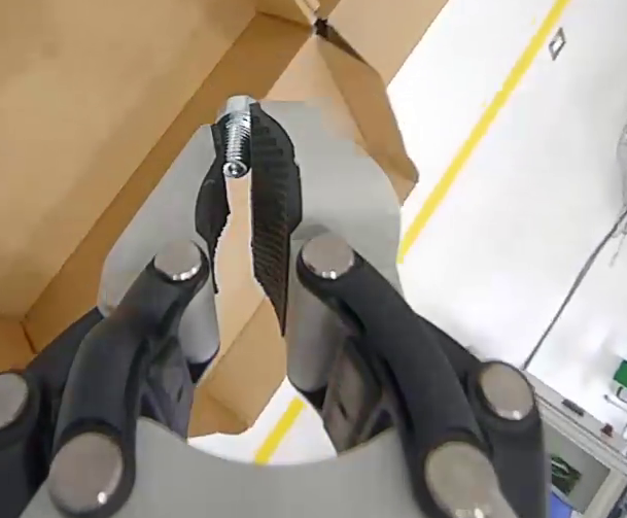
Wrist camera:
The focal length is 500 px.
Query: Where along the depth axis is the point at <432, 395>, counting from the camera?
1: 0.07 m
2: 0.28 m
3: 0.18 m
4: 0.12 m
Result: 1
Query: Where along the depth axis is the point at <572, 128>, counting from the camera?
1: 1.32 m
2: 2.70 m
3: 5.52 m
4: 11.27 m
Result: 2
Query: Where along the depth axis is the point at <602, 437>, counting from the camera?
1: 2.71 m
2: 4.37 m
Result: 1
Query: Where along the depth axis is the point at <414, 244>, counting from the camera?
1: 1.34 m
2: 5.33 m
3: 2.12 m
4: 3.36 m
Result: 3
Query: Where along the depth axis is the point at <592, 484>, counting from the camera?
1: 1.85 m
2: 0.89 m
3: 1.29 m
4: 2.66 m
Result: 4
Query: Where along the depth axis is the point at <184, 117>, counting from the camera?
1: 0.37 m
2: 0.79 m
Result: 1
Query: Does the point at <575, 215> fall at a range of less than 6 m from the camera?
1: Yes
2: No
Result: 1
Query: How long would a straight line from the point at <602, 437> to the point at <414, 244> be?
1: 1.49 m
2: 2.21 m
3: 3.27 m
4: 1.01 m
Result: 1
